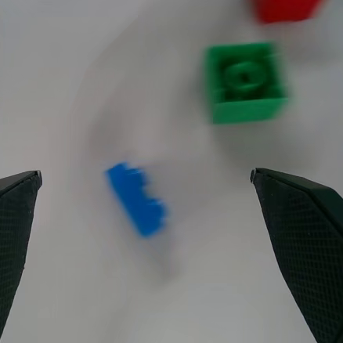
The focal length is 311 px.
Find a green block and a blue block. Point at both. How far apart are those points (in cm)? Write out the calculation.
Green block: pixel (245, 83), depth ≈ 17.6 cm
Blue block: pixel (136, 200), depth ≈ 16.3 cm
Gap in the image plane ≈ 9.0 cm
Depth gap = 17.6 - 16.3 = 1.3 cm
Straight-line distance = √(gap in the image plane² + depth gap²) = √(9.0² + 1.3²) = 9.1 cm
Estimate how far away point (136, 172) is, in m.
0.168
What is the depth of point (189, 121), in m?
0.186
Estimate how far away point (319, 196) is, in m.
0.072
